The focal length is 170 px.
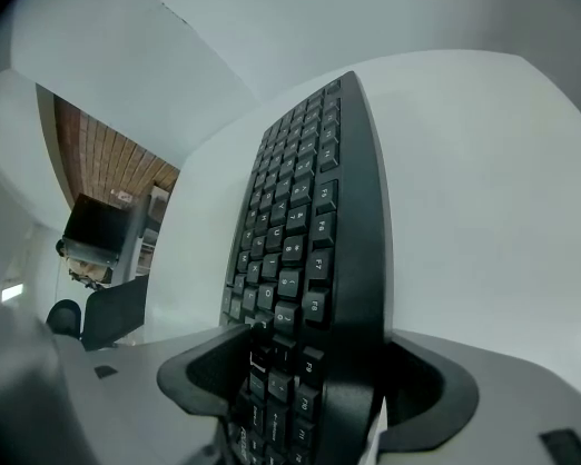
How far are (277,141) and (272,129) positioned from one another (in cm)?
3.6

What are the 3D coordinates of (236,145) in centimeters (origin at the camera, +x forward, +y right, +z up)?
(27.9, -9.7, 15.3)

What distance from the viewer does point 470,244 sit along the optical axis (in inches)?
2.63

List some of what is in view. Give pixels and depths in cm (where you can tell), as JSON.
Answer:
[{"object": "brick wall", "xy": [111, 151]}, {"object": "white desk", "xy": [494, 205]}, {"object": "black keyboard", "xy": [316, 205], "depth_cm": 10.4}]

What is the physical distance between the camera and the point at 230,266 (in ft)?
0.487

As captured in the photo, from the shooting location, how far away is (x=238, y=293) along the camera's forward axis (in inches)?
5.18

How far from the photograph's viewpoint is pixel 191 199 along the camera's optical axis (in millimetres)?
308

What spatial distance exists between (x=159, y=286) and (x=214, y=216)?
0.211 meters

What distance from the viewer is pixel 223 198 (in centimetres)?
23.5

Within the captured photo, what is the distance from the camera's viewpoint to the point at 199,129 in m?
0.367

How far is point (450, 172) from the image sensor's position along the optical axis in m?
0.085

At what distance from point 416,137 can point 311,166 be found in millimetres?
95

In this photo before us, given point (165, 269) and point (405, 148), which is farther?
point (165, 269)

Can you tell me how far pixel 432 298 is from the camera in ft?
0.236

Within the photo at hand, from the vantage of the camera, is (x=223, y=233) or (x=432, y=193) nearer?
(x=432, y=193)

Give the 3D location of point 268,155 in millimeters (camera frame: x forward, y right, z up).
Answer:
(162, -23, 77)

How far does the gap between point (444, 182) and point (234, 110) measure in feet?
1.301
